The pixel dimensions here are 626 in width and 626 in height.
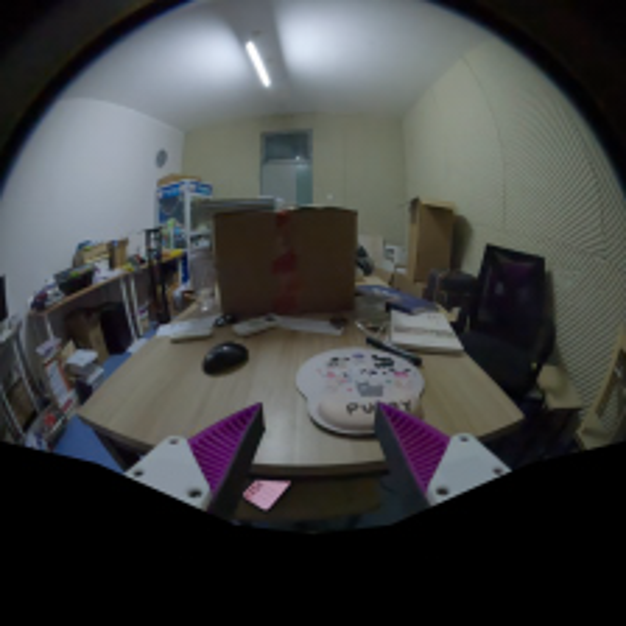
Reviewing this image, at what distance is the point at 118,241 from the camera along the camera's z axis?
191.5 cm

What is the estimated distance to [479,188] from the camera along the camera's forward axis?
1.59 meters

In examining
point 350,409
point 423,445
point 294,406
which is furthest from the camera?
point 294,406

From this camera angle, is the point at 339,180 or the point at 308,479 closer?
the point at 308,479

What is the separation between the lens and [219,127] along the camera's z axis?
3230 millimetres

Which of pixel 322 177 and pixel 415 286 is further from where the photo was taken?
pixel 322 177

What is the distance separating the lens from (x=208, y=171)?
3.53 metres

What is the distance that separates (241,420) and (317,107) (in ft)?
15.03

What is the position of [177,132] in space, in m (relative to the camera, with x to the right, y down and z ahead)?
(-2.470, -3.263, 2.932)

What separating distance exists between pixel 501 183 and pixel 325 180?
291.9 centimetres

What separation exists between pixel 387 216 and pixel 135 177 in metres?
3.98

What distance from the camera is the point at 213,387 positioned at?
1.311ft

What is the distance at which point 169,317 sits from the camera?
260.5 cm

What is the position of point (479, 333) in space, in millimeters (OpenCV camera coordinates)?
(1000, 130, 1222)

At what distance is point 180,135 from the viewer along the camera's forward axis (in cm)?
305.4

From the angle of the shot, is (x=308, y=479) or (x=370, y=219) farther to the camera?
(x=370, y=219)

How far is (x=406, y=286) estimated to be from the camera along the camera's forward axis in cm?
245.4

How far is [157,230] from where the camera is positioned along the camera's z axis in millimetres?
2237

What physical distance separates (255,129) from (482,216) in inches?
149.71

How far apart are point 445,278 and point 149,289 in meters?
3.18

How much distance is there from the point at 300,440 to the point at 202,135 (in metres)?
5.00

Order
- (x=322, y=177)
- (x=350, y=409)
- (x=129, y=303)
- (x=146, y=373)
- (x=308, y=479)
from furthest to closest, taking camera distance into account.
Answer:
(x=322, y=177) → (x=129, y=303) → (x=146, y=373) → (x=350, y=409) → (x=308, y=479)

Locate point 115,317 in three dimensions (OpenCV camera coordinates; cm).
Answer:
(-189.6, 4.6, 176.1)
